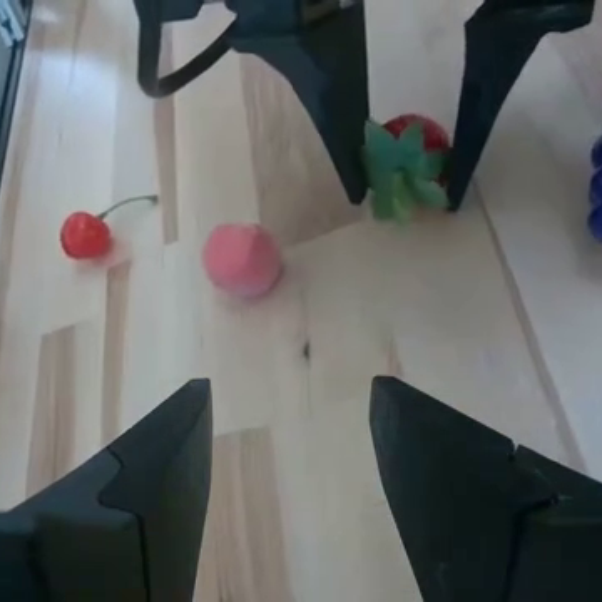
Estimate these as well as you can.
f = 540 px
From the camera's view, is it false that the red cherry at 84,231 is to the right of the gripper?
yes
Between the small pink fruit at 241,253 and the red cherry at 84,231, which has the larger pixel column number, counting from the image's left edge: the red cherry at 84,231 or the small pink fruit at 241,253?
the small pink fruit
